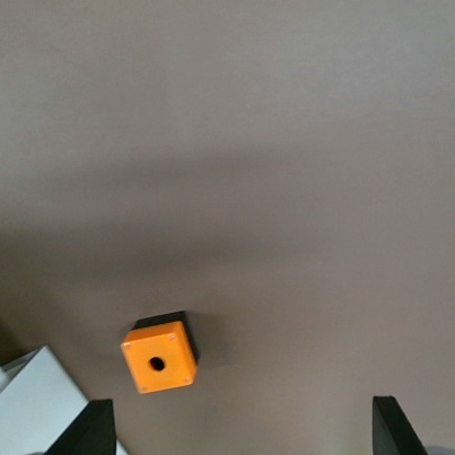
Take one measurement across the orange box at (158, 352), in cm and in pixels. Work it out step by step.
Physical size ≈ 9.7 cm
Edges: (152, 317), (166, 389)
Size in pixels = √((166 - 152)² + (389 - 317)²) = 73 px
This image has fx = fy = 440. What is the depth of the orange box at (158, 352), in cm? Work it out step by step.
Distance from the camera = focal length · physical size / size in pixels = 440 · 9.7 / 73 = 58.5 cm
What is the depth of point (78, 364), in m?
0.63
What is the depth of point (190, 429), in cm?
66.2
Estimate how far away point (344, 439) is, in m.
0.66
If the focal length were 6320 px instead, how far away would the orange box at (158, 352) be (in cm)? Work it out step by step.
Distance from the camera = focal length · physical size / size in pixels = 6320 · 9.7 / 73 = 839.8 cm
